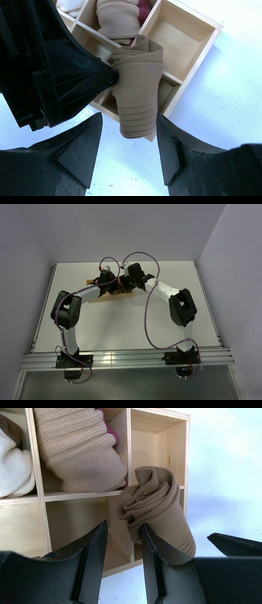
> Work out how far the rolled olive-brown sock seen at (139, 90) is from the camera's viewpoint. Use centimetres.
17 centimetres
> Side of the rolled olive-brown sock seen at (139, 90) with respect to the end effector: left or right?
right
